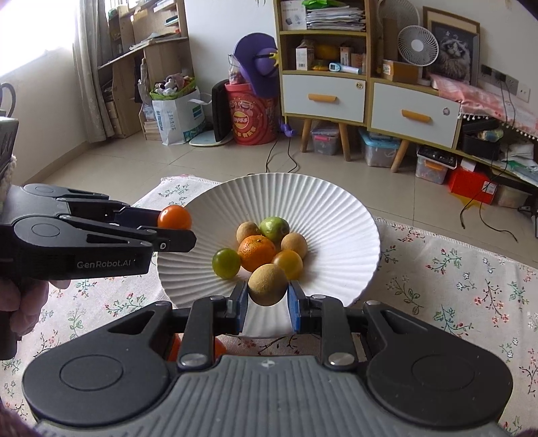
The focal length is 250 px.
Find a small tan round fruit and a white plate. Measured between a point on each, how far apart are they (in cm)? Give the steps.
Small tan round fruit: at (268, 282), depth ≈ 12.7 cm
White plate: at (339, 228), depth ≈ 24.4 cm
Difference across the image ≈ 7.7 cm
Depth difference = 24.4 - 12.7 = 11.7 cm
Straight-line distance = √(difference across the image² + depth difference²) = √(7.7² + 11.7²) = 14.0 cm
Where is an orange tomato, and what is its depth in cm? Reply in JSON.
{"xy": [174, 216], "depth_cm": 18.5}
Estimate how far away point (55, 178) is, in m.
1.390
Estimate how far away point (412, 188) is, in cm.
89.6
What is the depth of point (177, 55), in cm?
132.3
